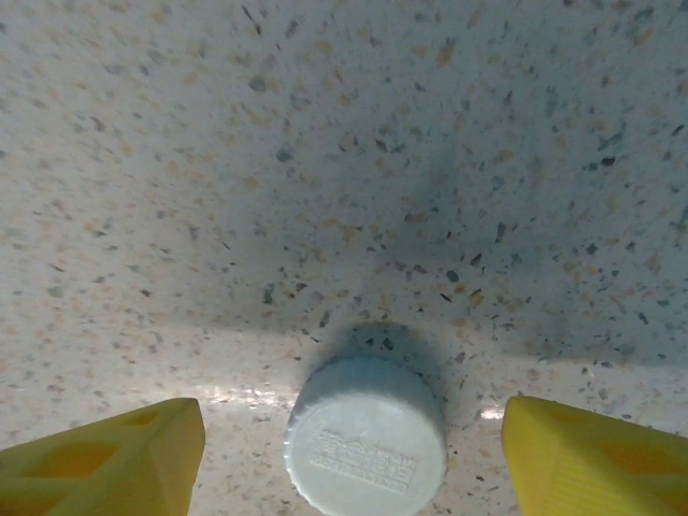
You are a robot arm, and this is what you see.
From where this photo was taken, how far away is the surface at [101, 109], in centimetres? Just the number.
10.4
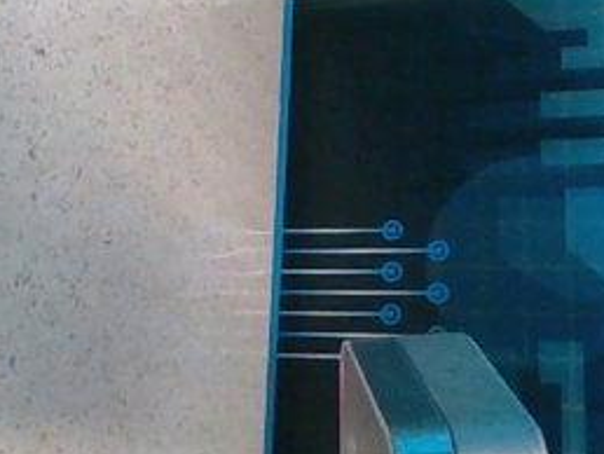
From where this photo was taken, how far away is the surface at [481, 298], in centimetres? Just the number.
76.3
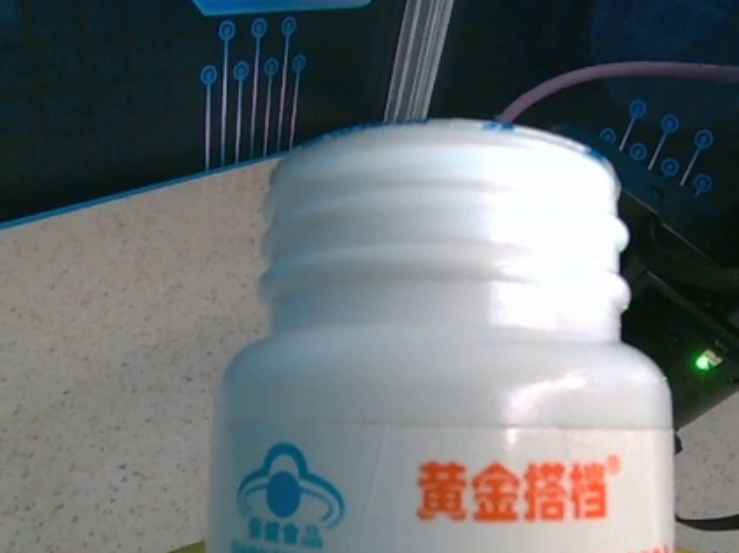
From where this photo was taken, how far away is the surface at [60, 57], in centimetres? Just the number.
55.3
